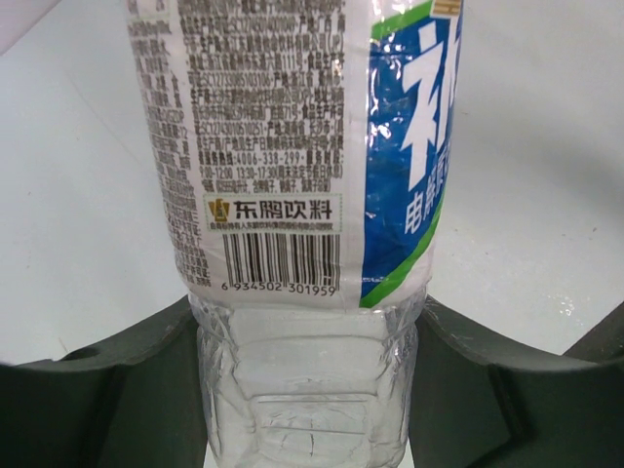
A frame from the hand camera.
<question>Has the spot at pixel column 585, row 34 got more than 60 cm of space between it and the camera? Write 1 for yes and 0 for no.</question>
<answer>0</answer>
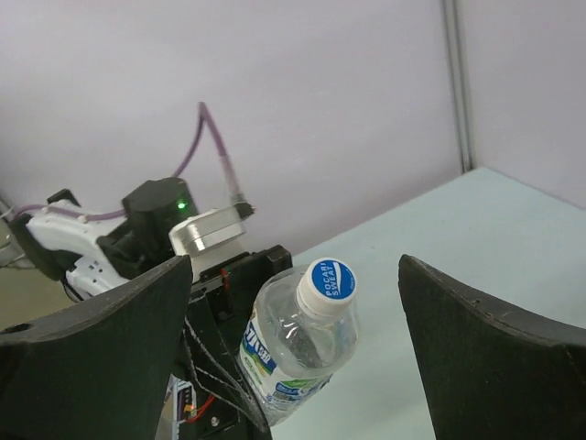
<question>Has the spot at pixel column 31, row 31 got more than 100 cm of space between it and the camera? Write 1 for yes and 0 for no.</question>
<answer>0</answer>
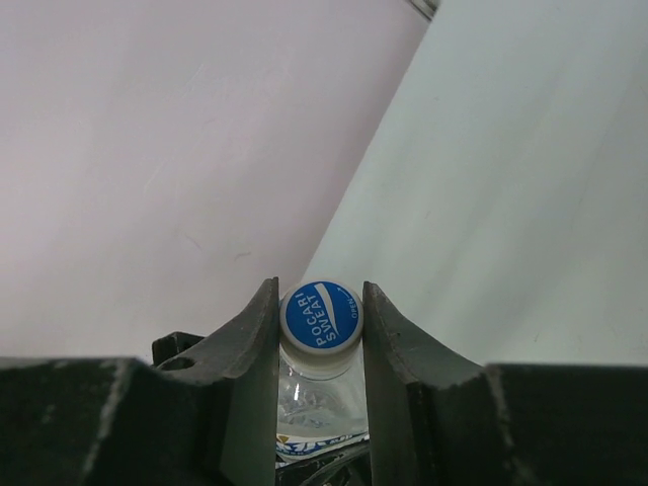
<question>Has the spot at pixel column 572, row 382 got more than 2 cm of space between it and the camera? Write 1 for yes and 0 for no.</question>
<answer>1</answer>
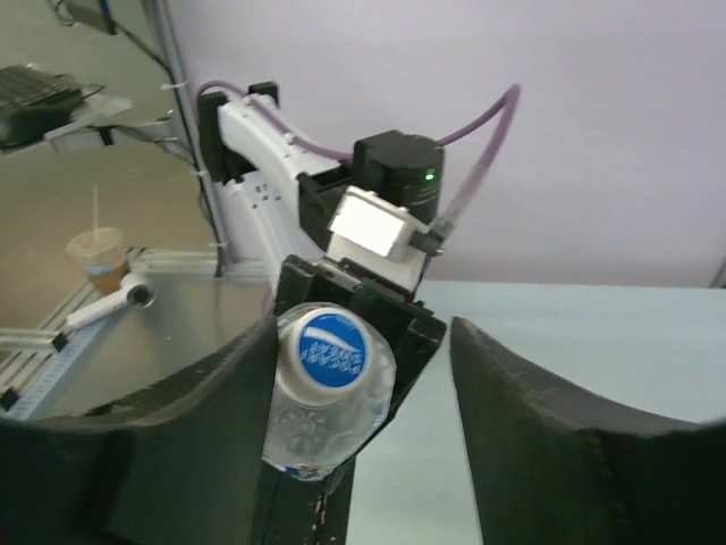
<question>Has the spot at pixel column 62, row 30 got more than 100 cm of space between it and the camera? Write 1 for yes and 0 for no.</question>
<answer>0</answer>
